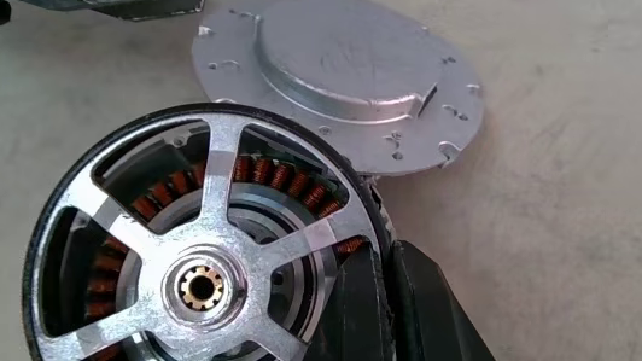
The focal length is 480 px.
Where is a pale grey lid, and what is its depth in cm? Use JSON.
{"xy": [338, 68], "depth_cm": 14.3}
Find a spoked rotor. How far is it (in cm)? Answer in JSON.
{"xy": [199, 285], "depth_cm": 9.4}
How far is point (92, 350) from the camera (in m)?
0.086
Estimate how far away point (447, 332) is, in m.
0.070
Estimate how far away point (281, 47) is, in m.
0.144
